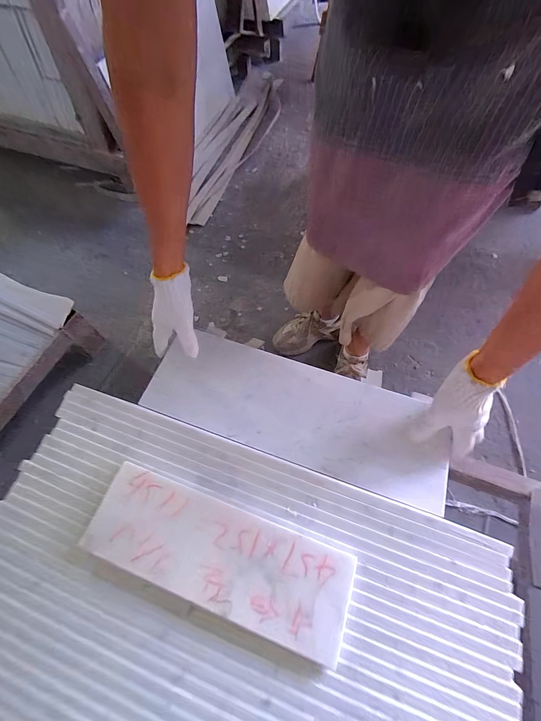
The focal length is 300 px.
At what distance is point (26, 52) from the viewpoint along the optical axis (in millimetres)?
864

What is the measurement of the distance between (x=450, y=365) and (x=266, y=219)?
2.722 feet

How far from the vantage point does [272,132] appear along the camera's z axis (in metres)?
1.370

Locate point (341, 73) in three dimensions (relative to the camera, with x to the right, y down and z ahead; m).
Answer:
(0.089, -0.363, 0.380)

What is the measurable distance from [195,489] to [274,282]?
835 mm

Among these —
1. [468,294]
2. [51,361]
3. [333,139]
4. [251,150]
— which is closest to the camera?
[333,139]

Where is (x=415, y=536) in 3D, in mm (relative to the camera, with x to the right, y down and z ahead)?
(128, 155, 264)

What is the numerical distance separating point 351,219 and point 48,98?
1.142 meters

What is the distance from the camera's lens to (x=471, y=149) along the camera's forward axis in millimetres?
351

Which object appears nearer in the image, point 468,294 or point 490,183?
point 490,183

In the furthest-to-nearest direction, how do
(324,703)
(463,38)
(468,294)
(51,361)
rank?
(468,294), (51,361), (463,38), (324,703)

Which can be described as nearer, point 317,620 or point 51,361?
point 317,620

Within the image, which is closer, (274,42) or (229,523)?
(229,523)

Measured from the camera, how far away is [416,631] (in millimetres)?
239

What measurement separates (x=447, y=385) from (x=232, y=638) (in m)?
0.341

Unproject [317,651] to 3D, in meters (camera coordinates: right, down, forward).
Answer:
(0.036, 0.221, 0.228)

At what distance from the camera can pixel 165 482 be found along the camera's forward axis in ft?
0.922

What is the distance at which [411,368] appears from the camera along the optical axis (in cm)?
88.7

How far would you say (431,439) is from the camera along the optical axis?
1.371 feet

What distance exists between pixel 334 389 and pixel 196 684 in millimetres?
354

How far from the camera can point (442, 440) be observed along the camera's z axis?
0.418 meters

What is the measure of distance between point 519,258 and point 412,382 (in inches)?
28.92

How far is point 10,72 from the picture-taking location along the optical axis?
35.73 inches
